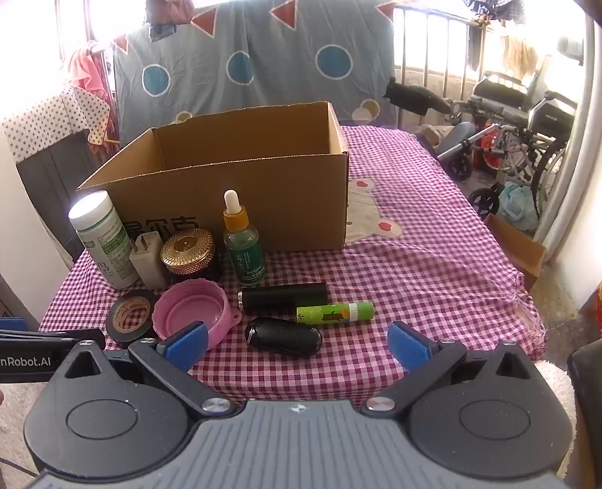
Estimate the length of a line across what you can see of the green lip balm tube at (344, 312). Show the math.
Real span ≈ 6.4 cm
Edge pixels: (296, 317), (374, 310)
Span in pixels = √((374 - 296)² + (317 - 310)²) = 78 px
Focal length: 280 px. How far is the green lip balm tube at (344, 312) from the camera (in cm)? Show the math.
Depth = focal length · real span / span in pixels = 280 · 6.4 / 78 = 23.0 cm
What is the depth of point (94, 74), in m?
1.131
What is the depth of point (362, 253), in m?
0.291
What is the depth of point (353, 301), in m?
0.246
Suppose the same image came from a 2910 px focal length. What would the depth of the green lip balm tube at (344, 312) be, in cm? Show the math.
Depth = focal length · real span / span in pixels = 2910 · 6.4 / 78 = 238.8 cm
